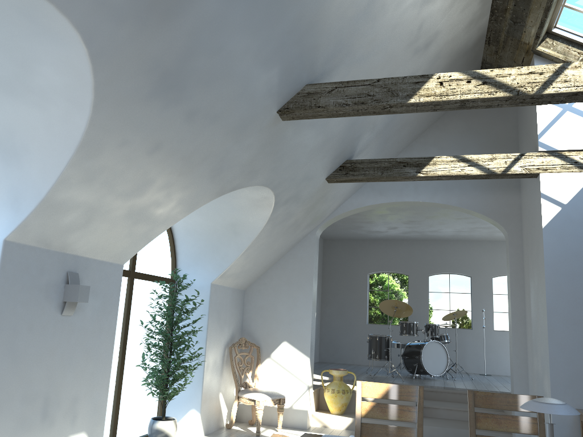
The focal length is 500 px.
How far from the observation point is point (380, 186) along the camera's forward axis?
7.15 metres

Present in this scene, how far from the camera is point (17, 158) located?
3.20 meters

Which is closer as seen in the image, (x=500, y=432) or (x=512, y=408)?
(x=512, y=408)

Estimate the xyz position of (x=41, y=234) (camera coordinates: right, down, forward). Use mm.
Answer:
(-1716, 111, 3462)

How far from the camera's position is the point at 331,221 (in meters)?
7.35

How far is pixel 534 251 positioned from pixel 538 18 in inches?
97.9

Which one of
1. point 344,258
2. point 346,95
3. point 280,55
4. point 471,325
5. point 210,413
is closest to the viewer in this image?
point 280,55

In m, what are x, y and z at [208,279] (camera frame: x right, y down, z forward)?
(-1.03, 0.76, 6.30)

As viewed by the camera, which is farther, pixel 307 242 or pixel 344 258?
pixel 344 258

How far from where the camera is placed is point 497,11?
5382mm

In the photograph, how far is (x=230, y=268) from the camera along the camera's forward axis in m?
6.30

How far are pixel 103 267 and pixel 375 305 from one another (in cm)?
869

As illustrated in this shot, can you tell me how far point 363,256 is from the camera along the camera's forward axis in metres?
12.2

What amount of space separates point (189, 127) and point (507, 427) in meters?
2.95

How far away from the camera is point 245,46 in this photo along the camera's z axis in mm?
3348

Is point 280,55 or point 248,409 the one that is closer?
point 280,55

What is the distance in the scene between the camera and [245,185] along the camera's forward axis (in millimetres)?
4852

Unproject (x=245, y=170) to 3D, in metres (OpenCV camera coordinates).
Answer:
(-0.43, -0.44, 4.64)

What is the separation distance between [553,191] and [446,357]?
4.86m

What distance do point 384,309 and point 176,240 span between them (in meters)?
4.68

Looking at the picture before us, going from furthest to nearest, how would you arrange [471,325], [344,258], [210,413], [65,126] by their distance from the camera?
[344,258], [471,325], [210,413], [65,126]

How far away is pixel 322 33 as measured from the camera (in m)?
3.79

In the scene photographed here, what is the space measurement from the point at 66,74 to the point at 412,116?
457cm
